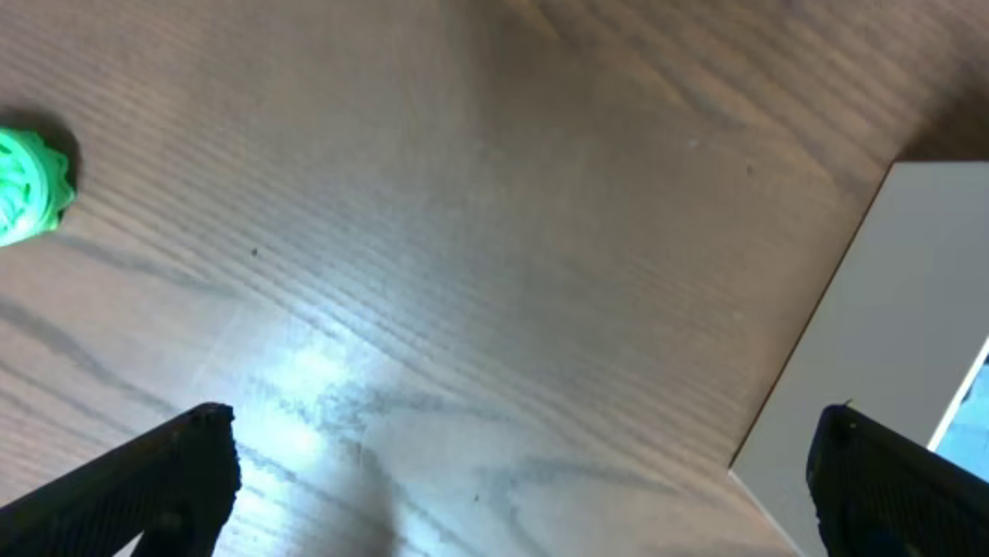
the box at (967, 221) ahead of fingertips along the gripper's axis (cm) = 15.5
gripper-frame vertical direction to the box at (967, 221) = down
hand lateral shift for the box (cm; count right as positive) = +19.1
